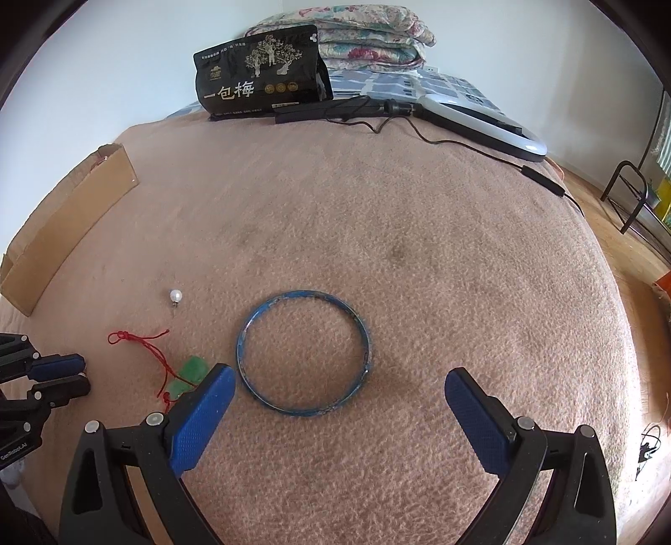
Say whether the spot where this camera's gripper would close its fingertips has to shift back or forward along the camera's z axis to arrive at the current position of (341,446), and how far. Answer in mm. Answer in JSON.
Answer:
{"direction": "back", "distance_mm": 24}

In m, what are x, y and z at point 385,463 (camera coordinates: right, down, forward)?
(0.023, 0.080, 0.100)

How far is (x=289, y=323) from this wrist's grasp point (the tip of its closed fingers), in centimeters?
3.5

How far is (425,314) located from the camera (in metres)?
0.142

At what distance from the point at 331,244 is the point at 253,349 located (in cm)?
8.5

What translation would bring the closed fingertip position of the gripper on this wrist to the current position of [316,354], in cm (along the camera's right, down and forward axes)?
(-1.2, -0.4, 0.1)

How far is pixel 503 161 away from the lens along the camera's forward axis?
26.5 centimetres

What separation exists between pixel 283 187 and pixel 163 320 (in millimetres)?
149

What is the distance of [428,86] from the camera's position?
590 millimetres

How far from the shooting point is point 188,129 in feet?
1.164

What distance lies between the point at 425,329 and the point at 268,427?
9.8 centimetres

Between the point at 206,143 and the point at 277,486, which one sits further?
the point at 206,143

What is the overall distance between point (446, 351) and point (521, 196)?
217 millimetres

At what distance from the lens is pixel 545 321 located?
0.135 metres

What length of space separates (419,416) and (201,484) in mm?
117

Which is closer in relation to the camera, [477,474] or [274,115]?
[477,474]

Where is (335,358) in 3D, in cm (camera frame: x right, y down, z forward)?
(-0.1, 3.5, 12.9)

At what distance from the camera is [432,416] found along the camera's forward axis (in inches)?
4.37

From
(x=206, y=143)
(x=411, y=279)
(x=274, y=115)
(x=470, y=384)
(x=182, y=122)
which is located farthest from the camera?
(x=182, y=122)

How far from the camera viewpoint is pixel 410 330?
137 mm

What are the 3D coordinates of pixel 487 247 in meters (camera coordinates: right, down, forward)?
(0.114, -0.033, 0.171)

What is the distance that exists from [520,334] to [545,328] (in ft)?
0.084

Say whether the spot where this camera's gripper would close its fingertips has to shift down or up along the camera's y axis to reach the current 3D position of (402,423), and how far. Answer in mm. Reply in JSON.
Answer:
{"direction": "down", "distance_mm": 27}

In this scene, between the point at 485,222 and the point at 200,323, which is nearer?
the point at 200,323

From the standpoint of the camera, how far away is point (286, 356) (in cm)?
13.0

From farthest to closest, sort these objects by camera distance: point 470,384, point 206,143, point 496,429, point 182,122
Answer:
point 182,122 → point 206,143 → point 470,384 → point 496,429

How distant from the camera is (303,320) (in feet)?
0.463
